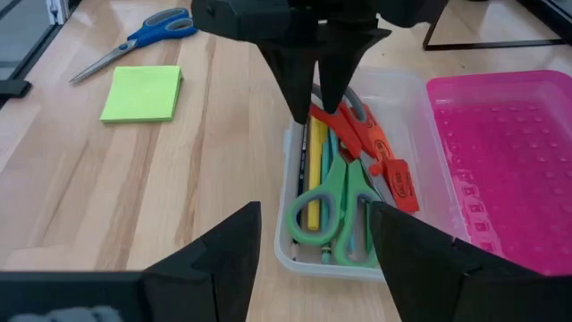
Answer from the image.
I'd like the distance from the camera to the spot at pixel (98, 109).
a) 32.5 cm b) 10.2 cm c) 5.7 cm d) 18.2 cm
a)

How much is the distance from the spot at pixel (222, 87) to the spot at pixel (281, 156)?
a) 12.7 cm b) 6.0 cm
a)

Find the depth of the spot at pixel (505, 96).
a) 20.8 cm b) 31.8 cm
b)

Is the spot at pixel (281, 156) located more distant from the camera compared to the spot at pixel (132, 244)?
a) No b) Yes
b)

